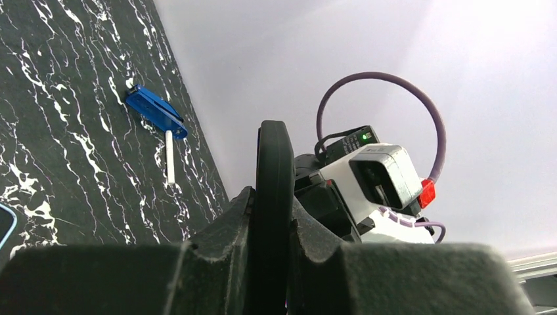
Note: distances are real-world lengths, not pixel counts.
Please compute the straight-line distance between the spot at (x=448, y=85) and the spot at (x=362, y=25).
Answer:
26.1 centimetres
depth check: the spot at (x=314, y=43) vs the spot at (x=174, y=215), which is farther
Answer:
the spot at (x=314, y=43)
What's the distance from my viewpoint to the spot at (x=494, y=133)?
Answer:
69.0 centimetres
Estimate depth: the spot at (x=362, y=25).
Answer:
71.1 centimetres
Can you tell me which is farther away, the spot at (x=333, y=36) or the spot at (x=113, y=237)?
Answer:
the spot at (x=333, y=36)
